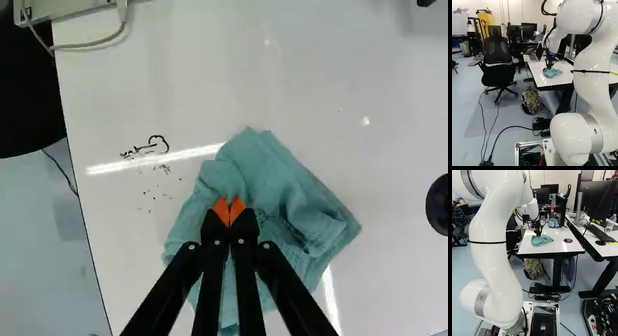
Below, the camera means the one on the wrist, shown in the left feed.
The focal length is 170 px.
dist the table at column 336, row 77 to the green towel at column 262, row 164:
15.8 cm
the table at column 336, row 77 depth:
22.1 cm
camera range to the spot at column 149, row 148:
21.8 cm
